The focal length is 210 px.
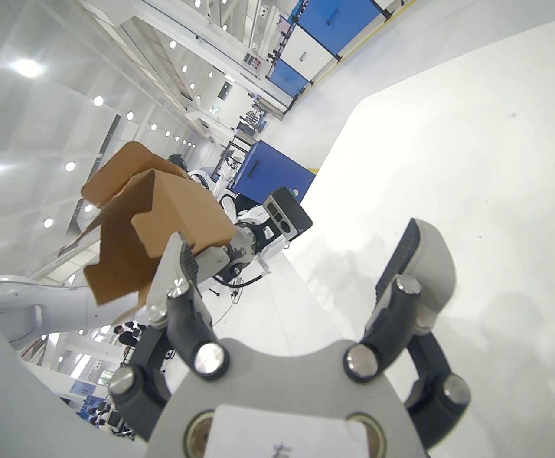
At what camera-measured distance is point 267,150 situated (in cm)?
150.4

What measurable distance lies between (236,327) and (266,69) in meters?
5.998

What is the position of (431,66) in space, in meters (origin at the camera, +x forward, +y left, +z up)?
(1.600, -1.168, 1.185)

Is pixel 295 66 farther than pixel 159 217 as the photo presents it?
Yes

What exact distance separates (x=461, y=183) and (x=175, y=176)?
382 millimetres

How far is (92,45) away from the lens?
3321mm

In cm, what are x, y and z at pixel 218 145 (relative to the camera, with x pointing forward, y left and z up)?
(617.2, 190.2, 210.5)

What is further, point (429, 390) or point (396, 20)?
point (396, 20)

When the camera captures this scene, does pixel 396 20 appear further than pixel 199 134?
No

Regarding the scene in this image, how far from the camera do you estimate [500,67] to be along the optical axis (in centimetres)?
32.4

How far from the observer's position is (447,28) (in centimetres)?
165.3

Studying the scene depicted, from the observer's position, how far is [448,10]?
1.752 metres

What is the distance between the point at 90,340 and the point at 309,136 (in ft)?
21.001

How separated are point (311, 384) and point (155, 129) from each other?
7.578 m

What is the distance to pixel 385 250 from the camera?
1.163ft

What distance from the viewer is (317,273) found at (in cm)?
48.0

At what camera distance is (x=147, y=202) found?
19.3 cm
